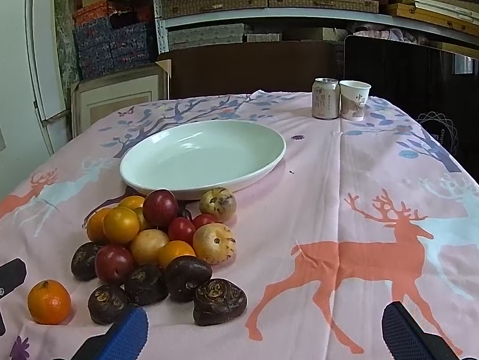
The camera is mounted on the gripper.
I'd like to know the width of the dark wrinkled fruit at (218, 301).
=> 4 cm.
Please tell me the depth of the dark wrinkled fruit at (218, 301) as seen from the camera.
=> 22 cm.
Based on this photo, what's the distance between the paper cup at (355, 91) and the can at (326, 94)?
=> 6 cm.
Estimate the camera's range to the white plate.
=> 46 cm.
